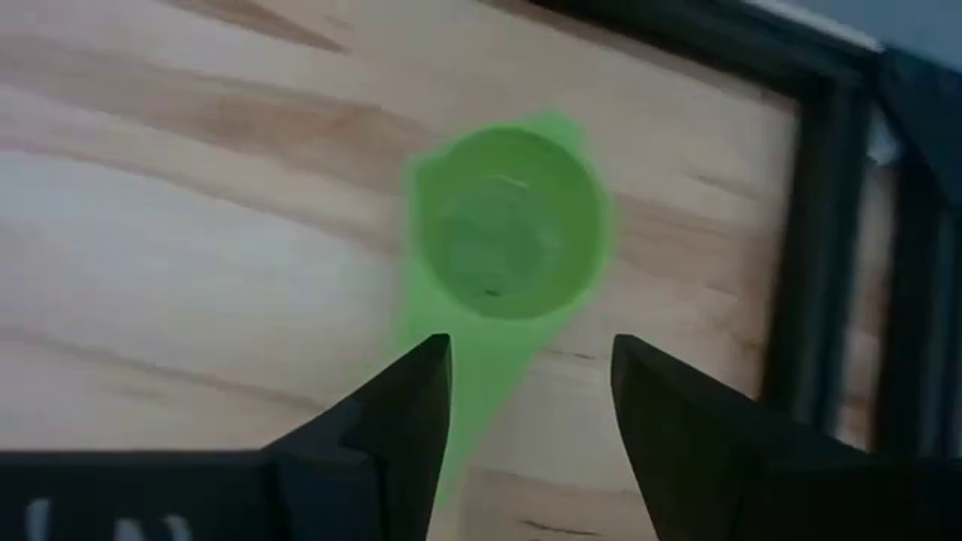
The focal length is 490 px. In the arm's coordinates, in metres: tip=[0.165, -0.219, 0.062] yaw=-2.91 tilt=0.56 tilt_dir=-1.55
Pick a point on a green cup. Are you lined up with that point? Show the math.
Green cup: pixel (475, 256)
Spot straight below the gripper: (490, 361)
Gap right in the picture ≈ -0.007 m
Gap up in the picture ≈ 0.038 m
Picture right, in the arm's axes = (cos(yaw), sin(yaw)) = (cos(-2.91), sin(-2.91)) = (-0.973, -0.230)
Picture up, in the arm's axes = (-sin(yaw), cos(yaw)) = (0.230, -0.973)
Move = gap right * picture right + gap up * picture up = -0.007 * (-0.973, -0.230) + 0.038 * (0.230, -0.973) = (0.016, -0.035) m
Goal = tip + move = (0.165, -0.219) + (0.016, -0.035) = (0.181, -0.254) m
Length of the move = sqrt(0.016^2 + (-0.035)^2) = 0.038 m
Lined up (within 0.02 m)? 0.038 >= 0.02, so no
